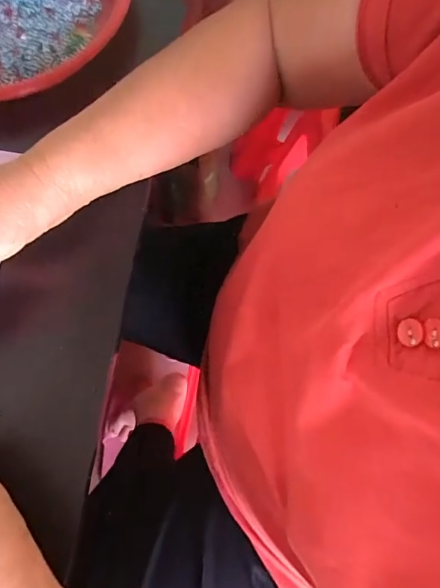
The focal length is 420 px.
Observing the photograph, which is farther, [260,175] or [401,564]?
[260,175]

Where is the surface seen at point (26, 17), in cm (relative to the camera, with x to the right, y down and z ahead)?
(-16.7, -24.0, 33.7)

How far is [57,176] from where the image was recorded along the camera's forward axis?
24.1 cm

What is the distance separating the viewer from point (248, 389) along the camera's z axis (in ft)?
0.911

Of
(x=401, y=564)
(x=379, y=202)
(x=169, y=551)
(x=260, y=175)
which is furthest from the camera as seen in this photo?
(x=260, y=175)

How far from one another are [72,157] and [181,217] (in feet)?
2.965

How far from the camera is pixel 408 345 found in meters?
0.197

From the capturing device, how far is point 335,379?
0.703 feet

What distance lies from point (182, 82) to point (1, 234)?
0.149 metres

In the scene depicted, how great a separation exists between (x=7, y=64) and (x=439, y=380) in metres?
0.376

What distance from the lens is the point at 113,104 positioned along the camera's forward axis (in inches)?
10.21

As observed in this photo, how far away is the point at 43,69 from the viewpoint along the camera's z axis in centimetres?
32.6

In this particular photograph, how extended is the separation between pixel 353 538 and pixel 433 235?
13.9 centimetres

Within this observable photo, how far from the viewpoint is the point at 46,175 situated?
23.8 centimetres

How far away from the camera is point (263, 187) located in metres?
1.058

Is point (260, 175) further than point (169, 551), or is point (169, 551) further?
point (260, 175)

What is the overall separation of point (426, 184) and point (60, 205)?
7.80 inches

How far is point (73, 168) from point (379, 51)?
19.2 centimetres

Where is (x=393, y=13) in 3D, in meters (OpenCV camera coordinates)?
(0.093, -0.153, 0.219)

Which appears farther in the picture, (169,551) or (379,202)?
(169,551)

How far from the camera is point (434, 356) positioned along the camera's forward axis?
0.185 metres

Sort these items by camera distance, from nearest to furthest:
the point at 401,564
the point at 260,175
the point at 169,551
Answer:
1. the point at 401,564
2. the point at 169,551
3. the point at 260,175

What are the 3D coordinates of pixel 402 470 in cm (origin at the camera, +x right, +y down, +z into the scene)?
(7.5, 7.1, 18.8)
